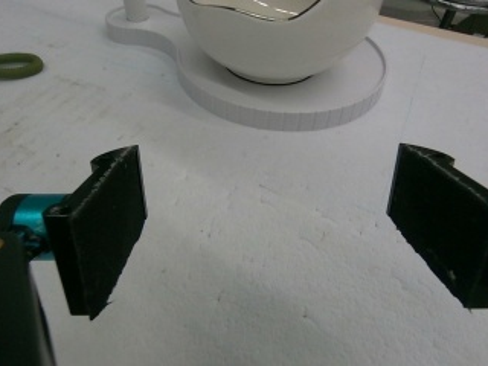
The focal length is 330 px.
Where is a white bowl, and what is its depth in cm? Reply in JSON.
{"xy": [278, 40], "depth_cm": 18.5}
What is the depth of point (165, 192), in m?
0.183
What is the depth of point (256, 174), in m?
0.194
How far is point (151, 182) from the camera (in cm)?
18.8
